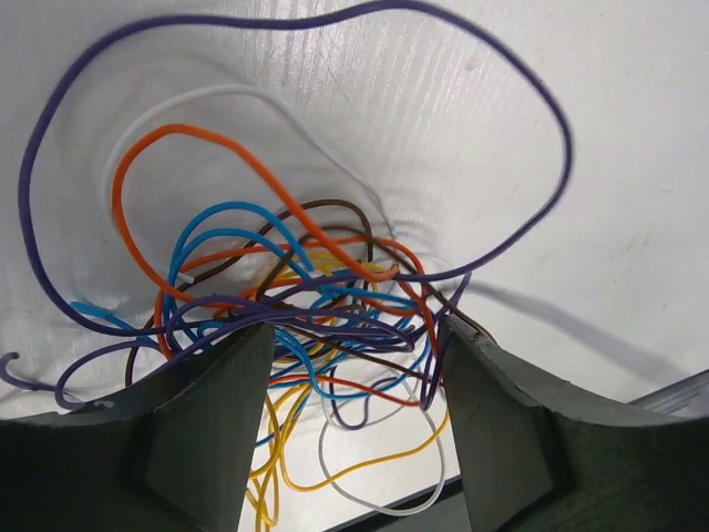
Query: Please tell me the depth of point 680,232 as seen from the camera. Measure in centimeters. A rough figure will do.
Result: 24
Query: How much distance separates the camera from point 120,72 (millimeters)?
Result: 86
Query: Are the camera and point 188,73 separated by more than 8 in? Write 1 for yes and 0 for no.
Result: 0
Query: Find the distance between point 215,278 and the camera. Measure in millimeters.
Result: 128
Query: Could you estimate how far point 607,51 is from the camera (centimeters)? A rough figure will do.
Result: 14
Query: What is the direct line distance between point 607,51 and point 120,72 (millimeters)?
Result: 140
